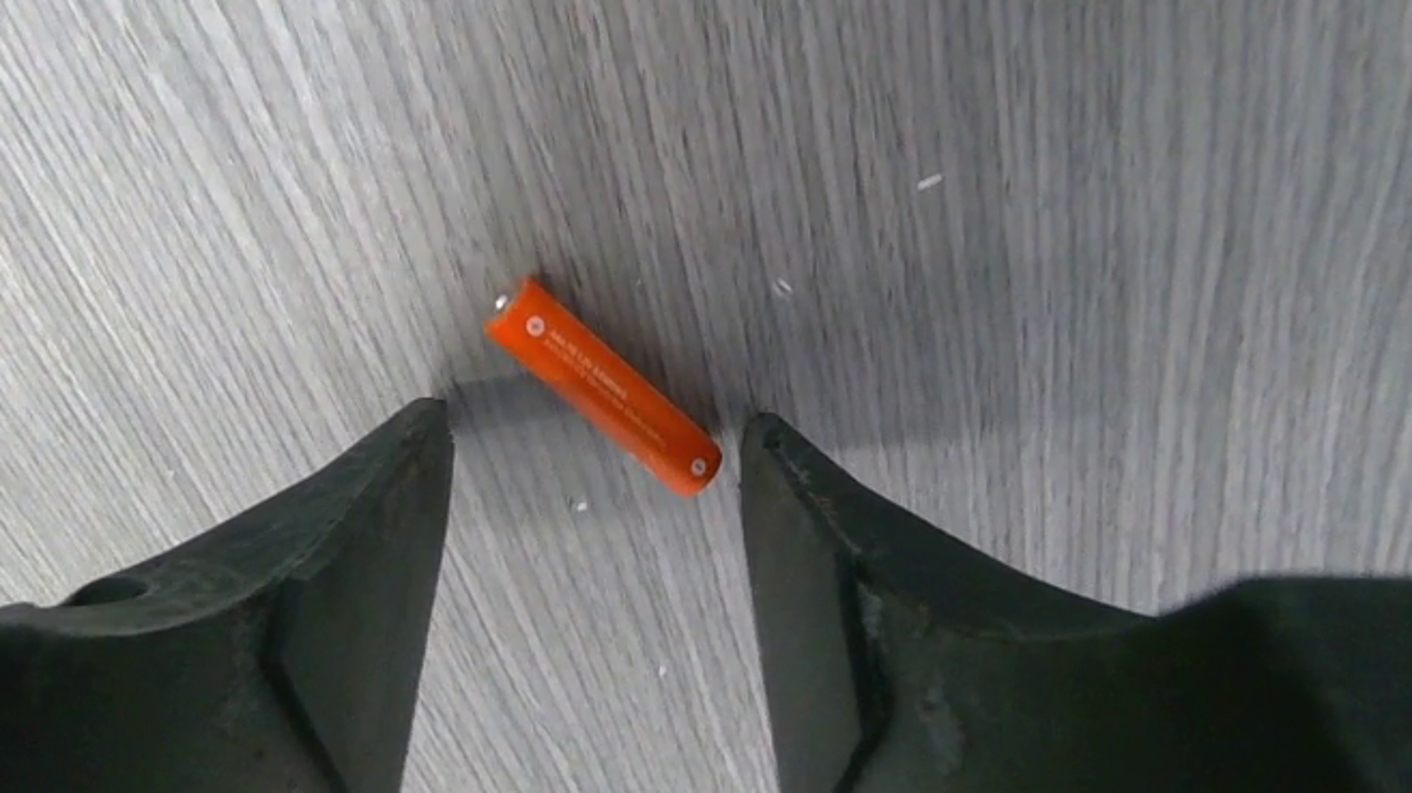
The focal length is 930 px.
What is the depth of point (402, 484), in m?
0.110
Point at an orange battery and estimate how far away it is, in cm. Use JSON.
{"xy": [538, 332], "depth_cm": 13.7}
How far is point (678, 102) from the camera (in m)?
0.124
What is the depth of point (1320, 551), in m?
0.155
